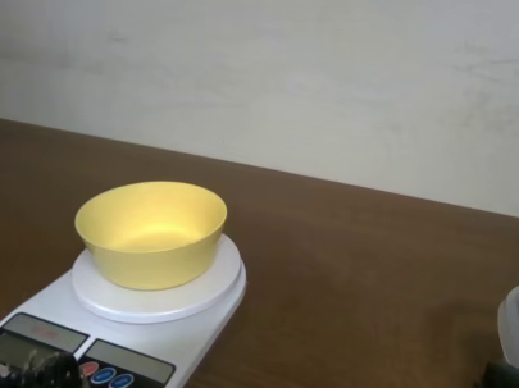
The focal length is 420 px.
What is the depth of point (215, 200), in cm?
37.0
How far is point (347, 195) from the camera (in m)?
0.60
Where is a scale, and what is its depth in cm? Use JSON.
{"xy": [137, 334], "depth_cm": 30.7}
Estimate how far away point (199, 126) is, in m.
0.68
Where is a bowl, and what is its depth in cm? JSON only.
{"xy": [151, 223], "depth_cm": 39.4}
